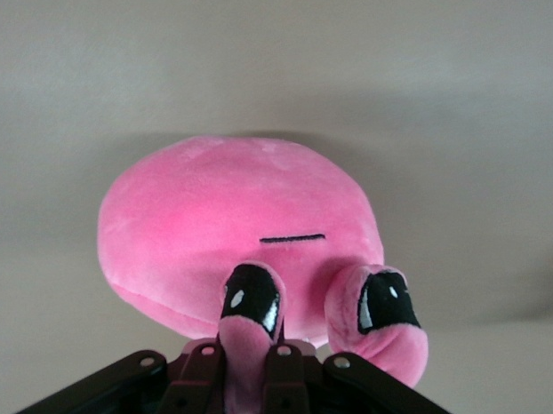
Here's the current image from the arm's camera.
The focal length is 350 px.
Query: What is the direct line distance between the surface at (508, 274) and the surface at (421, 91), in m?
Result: Roughly 0.235m.
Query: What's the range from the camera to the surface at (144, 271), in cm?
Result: Roughly 21.1cm.
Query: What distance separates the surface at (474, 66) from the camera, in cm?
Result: Roughly 31.6cm.
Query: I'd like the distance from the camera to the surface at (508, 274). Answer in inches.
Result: Roughly 15.3in.
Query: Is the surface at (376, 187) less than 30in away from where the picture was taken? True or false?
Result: True.
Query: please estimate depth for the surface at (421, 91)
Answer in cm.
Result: Roughly 31.9cm.
